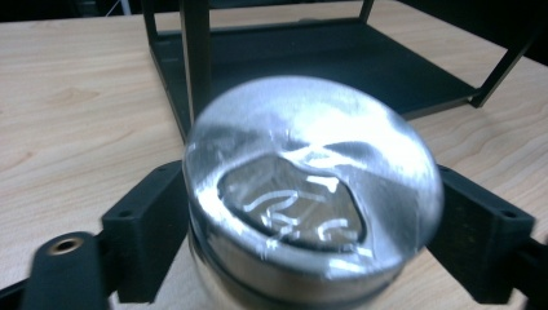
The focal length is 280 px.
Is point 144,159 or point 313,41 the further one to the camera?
point 313,41

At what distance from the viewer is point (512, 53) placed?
19.8 centimetres

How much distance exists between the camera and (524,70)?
0.928ft

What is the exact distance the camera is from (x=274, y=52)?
0.726 feet

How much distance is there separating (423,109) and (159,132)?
0.541 feet

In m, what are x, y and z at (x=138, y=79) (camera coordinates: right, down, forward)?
(-0.090, -0.051, 0.187)

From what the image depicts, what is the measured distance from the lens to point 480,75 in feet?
0.877

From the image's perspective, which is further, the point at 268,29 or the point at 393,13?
the point at 393,13

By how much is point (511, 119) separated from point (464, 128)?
5.0 centimetres

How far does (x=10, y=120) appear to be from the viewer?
14.6cm

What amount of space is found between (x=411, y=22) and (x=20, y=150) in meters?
0.426

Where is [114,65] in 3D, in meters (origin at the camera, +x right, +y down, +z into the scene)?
(-0.113, -0.064, 0.197)

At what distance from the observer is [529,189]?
155 millimetres

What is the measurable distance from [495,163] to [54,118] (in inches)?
9.98

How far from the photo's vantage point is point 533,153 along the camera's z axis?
0.180 meters

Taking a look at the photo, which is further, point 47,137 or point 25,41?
point 25,41

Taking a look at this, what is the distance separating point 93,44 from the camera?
0.216 m

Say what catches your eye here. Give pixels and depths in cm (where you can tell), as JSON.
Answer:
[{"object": "silvery foil lid", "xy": [310, 194]}, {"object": "black two-shelf rack", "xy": [310, 58], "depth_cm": 21.9}]
